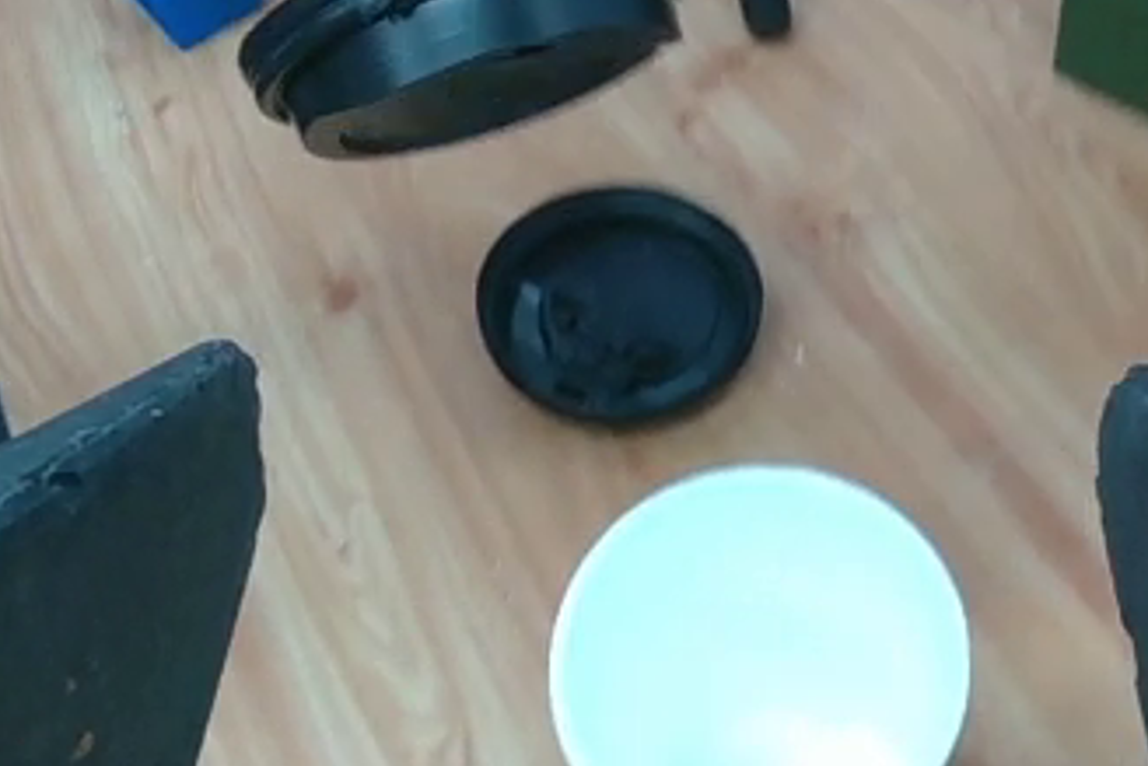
The width across the black lid at column 624, row 281 works out to 93 millimetres.
Between the black lid at column 624, row 281 and the white cup at column 757, row 652, the greater distance from the camera belongs to the black lid.
Seen from the camera, the tripod leg at column 768, row 12 lies at a depth of 585 millimetres.
